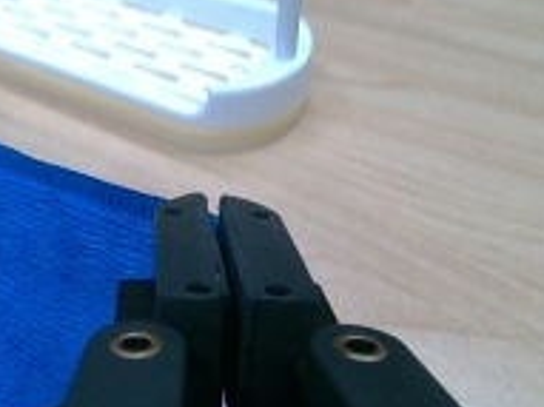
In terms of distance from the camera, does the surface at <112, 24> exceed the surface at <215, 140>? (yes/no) Yes
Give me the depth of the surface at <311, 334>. 8 centimeters
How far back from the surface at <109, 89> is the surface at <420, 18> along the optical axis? 7 centimeters
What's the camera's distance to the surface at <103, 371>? 6 centimeters
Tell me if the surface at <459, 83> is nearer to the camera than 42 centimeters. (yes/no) Yes
